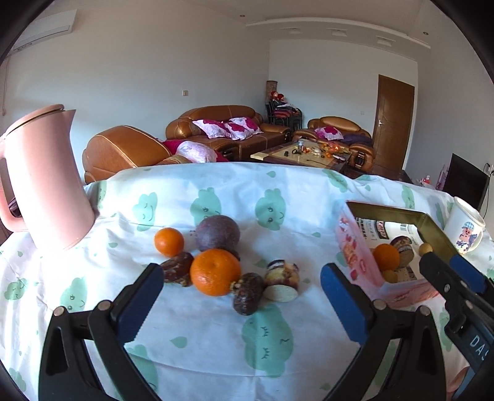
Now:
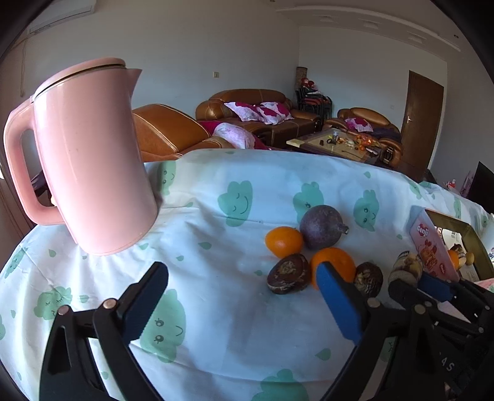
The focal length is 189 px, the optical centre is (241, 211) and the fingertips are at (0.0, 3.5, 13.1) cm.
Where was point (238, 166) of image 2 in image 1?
[147, 180]
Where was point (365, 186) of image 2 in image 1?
[267, 185]
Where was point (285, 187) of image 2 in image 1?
[184, 195]
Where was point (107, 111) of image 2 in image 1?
[50, 146]
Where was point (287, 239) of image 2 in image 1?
[169, 239]
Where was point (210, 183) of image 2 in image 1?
[127, 197]
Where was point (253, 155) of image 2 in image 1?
[163, 170]
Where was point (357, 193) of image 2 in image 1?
[257, 193]
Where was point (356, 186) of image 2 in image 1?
[256, 187]
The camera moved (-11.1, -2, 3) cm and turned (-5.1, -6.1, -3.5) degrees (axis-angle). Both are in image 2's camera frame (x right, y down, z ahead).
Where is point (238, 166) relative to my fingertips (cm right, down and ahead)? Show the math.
Match in image 1: (147, 180)
Lens distortion: too large to triangulate
Depth ≈ 25.2 cm
Right of the camera = (x - centre x) × depth / focal length = (238 - 241) × 25.2 / 189 = -0.4 cm
Down from the camera = (y - centre y) × depth / focal length = (166 - 211) × 25.2 / 189 = -6.0 cm
From the fingertips = (right, down, depth) - fingertips = (-0.4, -6.0, 25.2) - (0.0, 3.5, 13.1) = (-0.4, -9.5, 12.1) cm
Between the fingers? no
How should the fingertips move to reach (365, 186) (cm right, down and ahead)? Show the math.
Match in image 1: (267, 185)
Lens distortion: too large to triangulate
Depth ≈ 22.9 cm
Right of the camera ≈ 18.0 cm
Down from the camera ≈ -3.6 cm
From the fingertips = (right, down, depth) - fingertips = (18.0, -3.6, 22.9) - (0.0, 3.5, 13.1) = (18.0, -7.1, 9.8) cm
Between the fingers? no
